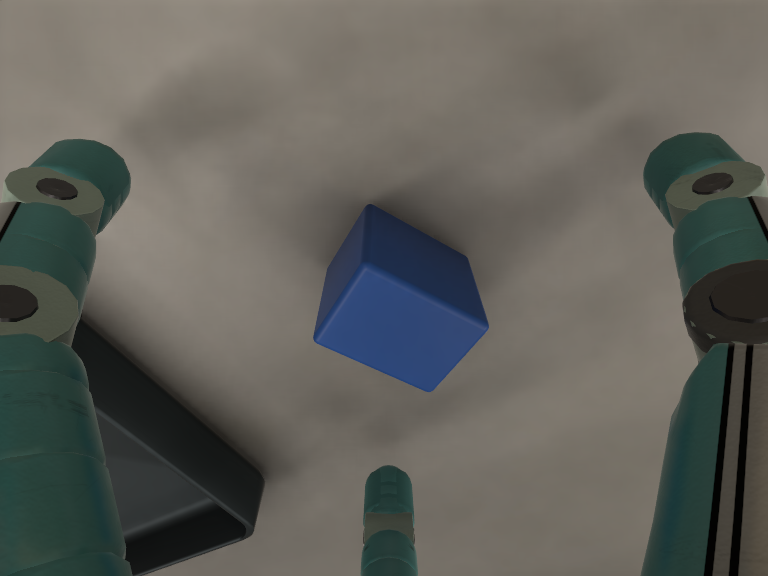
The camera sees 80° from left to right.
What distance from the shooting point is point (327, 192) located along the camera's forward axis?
14.4 centimetres

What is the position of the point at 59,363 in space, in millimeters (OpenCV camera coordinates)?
(-45, 10, 63)

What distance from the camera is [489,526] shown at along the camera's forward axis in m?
0.25

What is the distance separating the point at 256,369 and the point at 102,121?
101 mm

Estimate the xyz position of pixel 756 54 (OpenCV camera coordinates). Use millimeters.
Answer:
(100, -63, 123)

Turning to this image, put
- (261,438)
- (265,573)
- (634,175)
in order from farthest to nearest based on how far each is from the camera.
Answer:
(265,573)
(261,438)
(634,175)

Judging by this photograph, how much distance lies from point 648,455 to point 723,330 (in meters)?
0.18

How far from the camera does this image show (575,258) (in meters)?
0.16

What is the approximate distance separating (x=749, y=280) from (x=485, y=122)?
8.4 cm

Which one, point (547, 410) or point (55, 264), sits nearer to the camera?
point (55, 264)

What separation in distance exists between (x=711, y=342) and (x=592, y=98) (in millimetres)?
89

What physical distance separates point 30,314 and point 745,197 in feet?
0.39

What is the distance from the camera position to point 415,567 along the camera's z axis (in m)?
0.14

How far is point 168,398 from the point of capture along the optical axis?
0.610 ft

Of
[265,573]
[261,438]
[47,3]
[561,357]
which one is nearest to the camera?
[47,3]

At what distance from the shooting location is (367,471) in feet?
0.72

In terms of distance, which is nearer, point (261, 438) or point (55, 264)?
point (55, 264)

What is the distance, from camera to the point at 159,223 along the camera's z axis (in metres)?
0.15

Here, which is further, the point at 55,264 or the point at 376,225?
the point at 376,225

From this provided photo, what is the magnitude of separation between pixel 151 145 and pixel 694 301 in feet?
0.46

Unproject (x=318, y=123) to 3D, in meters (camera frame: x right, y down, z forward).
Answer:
(-0.019, -0.048, 0.133)

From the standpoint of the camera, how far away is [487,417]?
0.20 meters

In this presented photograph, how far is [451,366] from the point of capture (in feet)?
0.43
